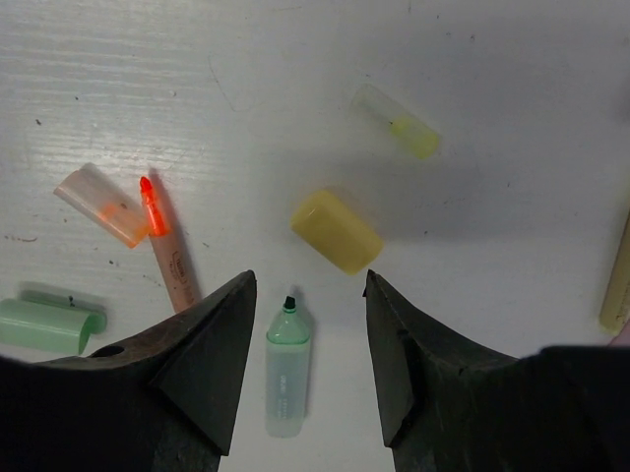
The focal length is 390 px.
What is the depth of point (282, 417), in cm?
23.8
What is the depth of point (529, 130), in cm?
17.0
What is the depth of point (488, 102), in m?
0.163
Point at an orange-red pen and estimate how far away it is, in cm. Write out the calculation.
Location: (164, 241)
Edge pixels: (153, 247), (177, 238)
Span in pixels = sqrt((177 - 153)**2 + (247 - 238)**2) = 26 px
Actual span ~ 1.1 cm
Distance from the camera = focal length * actual span / span in pixels = 390 * 1.1 / 26 = 16.5 cm
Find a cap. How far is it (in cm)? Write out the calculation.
Location: (86, 189)
Edge pixels: (70, 175), (142, 239)
Span in pixels = sqrt((142 - 70)**2 + (239 - 175)**2) = 96 px
Actual span ~ 4.0 cm
Distance from the camera = focal length * actual span / span in pixels = 390 * 4.0 / 96 = 16.2 cm
